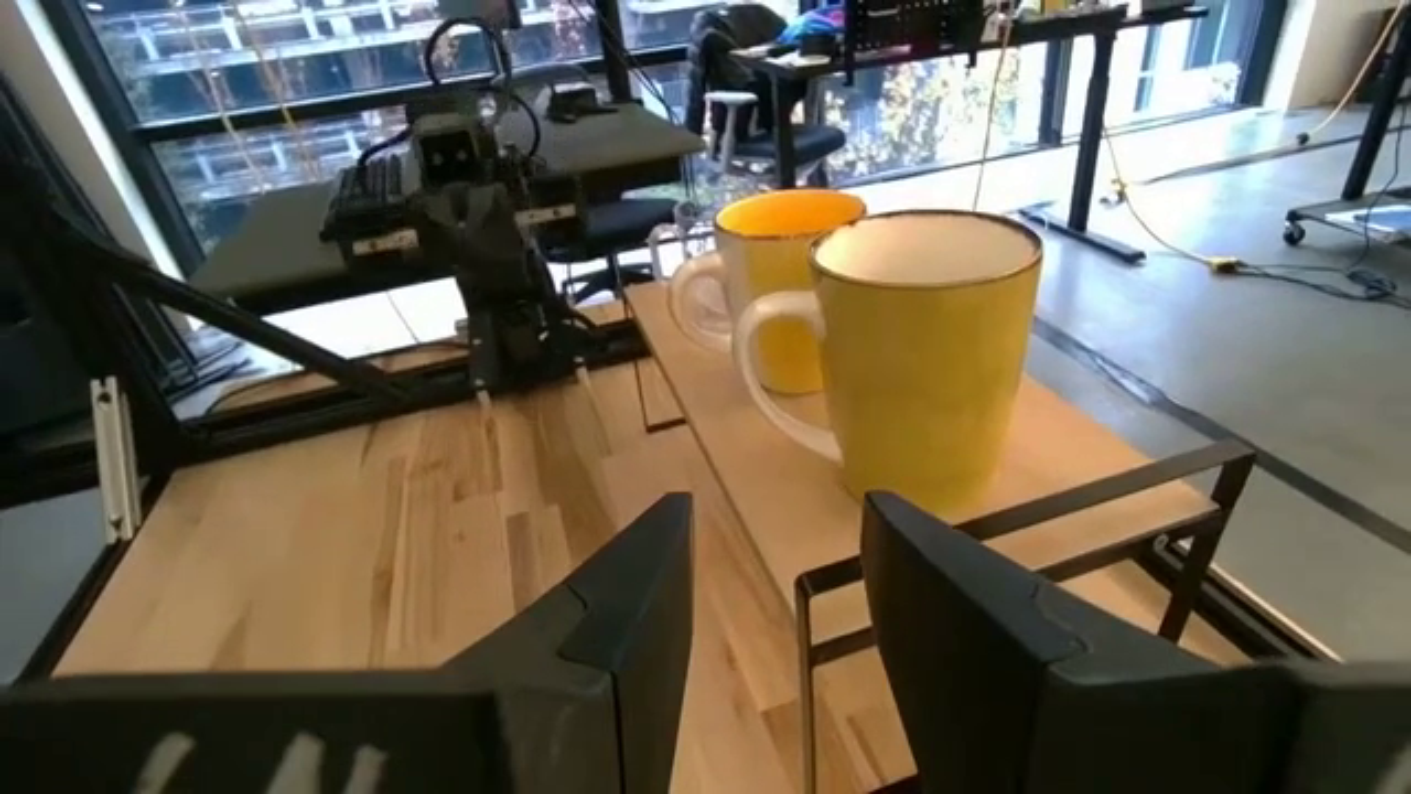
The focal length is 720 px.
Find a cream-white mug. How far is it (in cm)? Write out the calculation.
Pixel: (927, 351)
Edges: (739, 317), (1022, 376)
Apparent size = sqrt((1022 - 739)^2 + (376 - 317)^2) = 289 px
Actual size ≈ 12.0 cm
Distance = focal length * actual size / apparent size = 720 * 12.0 / 289 = 29.9 cm
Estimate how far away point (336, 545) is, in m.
0.581
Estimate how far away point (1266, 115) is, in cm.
473.6
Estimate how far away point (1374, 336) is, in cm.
230.2
